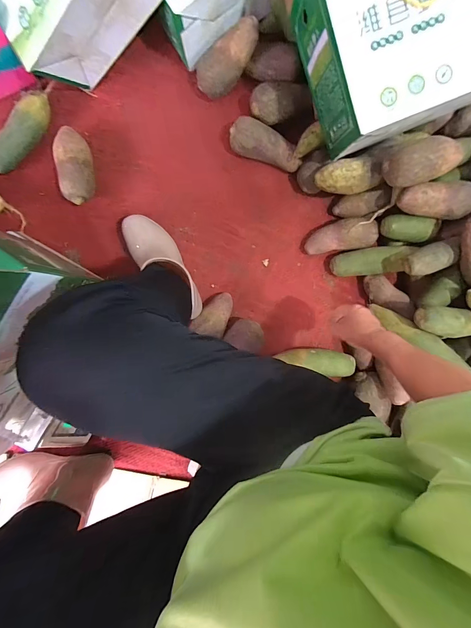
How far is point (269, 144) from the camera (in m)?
0.59
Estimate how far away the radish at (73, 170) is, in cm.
58.2
